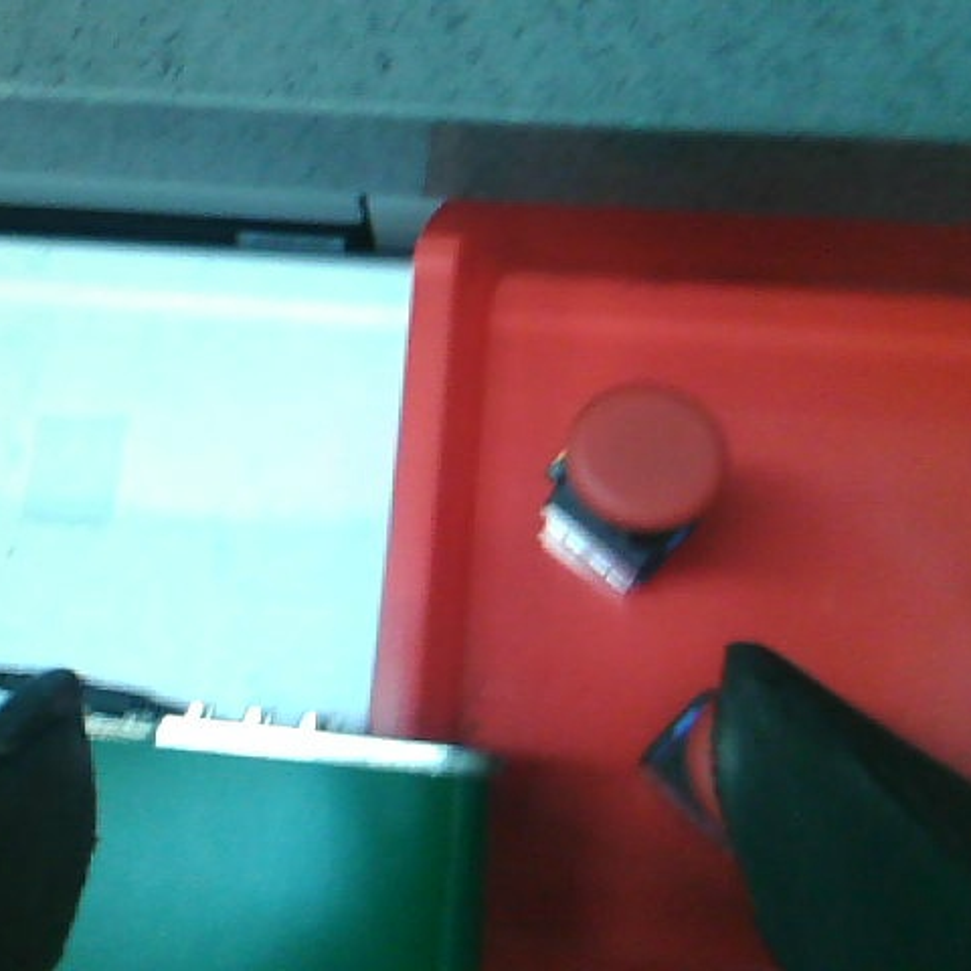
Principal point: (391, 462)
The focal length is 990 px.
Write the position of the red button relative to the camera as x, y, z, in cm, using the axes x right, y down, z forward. (6.2, -0.3, 24.1)
